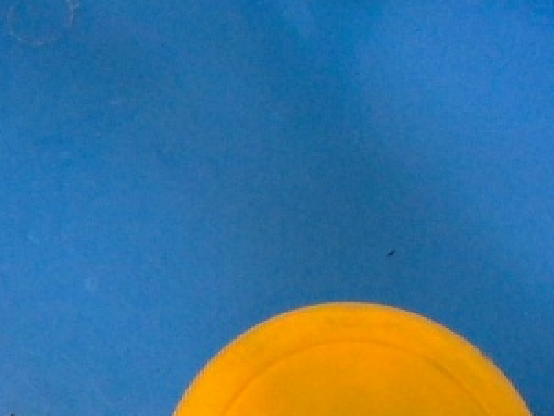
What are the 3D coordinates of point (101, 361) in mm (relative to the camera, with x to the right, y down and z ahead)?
(-36, 32, 147)

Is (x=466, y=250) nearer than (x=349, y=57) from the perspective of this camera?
Yes

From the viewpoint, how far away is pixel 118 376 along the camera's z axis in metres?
0.145

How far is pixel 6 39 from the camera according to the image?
18.4 cm

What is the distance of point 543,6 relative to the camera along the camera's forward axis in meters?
0.187

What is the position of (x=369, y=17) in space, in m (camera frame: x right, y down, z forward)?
(0.022, -0.046, 0.186)

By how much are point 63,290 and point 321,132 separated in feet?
0.223

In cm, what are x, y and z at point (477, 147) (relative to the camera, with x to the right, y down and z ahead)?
(4.5, -1.3, 16.9)

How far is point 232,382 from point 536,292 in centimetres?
10.1

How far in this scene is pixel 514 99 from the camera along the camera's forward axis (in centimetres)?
17.5

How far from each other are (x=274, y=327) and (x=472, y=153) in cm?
10.7

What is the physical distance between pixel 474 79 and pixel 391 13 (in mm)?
27

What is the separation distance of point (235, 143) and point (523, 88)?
0.226 ft

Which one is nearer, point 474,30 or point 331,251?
point 331,251

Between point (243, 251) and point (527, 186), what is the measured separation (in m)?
0.065

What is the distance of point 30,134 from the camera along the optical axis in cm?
17.1

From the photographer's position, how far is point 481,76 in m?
0.178

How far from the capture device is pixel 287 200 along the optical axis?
0.536 feet

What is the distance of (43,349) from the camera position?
14.8 centimetres

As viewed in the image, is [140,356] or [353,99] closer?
[140,356]

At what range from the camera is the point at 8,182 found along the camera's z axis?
0.166 meters
